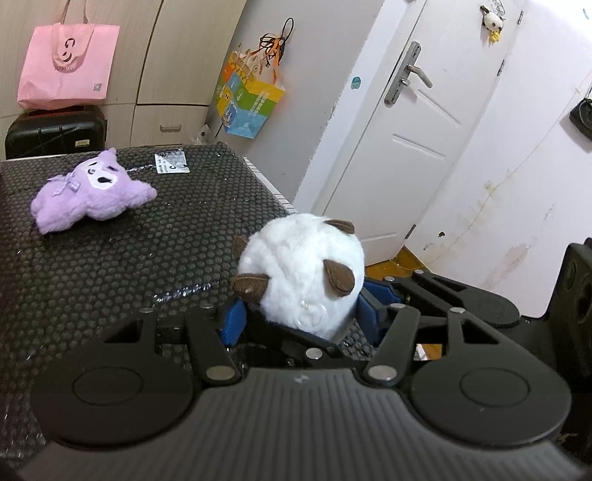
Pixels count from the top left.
Q: What is the distance between the spot at pixel (371, 268) and the spot at pixel (91, 280), measured point to point (centimeters)? Round it.
A: 144 cm
Q: Need depth of the spot at pixel (91, 280) from the camera. In centimeters, please. Round it.
A: 15 cm
Q: What's the depth of the spot at pixel (409, 182) in this frame (centimeters)? Round it.
A: 112 cm
Q: Depth of the spot at pixel (74, 225) from the viewer (centimeters)? Round it.
A: 18 cm
Q: Say which is nearer to the lens: the spot at pixel (371, 268) or the spot at pixel (436, 90).
A: the spot at pixel (436, 90)
